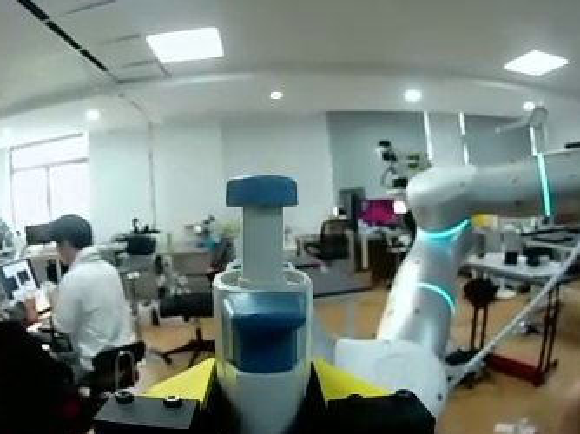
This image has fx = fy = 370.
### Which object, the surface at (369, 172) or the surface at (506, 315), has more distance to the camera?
surface at (369, 172)

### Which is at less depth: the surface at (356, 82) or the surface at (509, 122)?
surface at (356, 82)

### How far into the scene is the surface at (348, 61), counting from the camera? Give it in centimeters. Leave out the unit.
366

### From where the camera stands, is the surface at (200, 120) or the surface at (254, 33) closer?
surface at (254, 33)

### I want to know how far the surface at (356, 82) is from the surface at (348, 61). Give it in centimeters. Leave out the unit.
43

